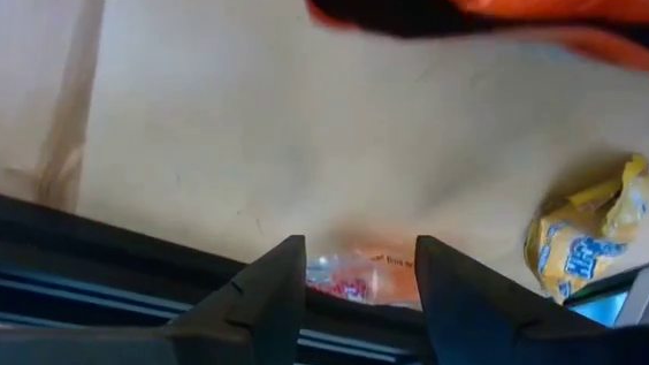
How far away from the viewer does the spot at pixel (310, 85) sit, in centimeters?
It's 7.8 centimeters away.
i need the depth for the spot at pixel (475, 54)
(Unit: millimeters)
71 millimeters.
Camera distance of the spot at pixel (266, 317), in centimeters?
Somewhere near 6.4 centimeters.
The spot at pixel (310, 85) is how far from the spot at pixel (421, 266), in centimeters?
About 5.5 centimeters.
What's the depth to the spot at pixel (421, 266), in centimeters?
About 9.8 centimeters.
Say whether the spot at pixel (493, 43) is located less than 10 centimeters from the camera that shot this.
Yes
